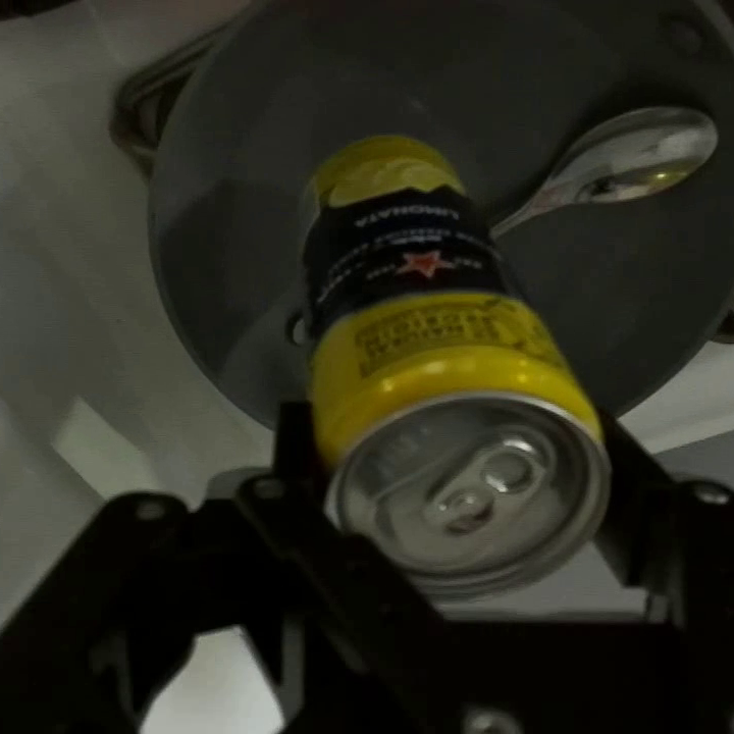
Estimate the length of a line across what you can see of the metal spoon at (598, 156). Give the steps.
Physical size ≈ 2.8 cm
Opposite edges: (591, 130), (611, 203)
Size in the image = √((611 − 591)² + (203 − 130)²) = 76 px
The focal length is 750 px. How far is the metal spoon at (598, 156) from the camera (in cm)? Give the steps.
Distance = focal length × physical size ÷ size in the image = 750 × 2.8 ÷ 76 = 27.6 cm
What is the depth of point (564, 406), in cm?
13.2
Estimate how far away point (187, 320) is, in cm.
28.2
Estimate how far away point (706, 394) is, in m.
0.382
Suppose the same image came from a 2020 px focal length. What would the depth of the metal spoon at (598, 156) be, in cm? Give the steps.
Distance = focal length × physical size ÷ size in the image = 2020 × 2.8 ÷ 76 = 74.4 cm
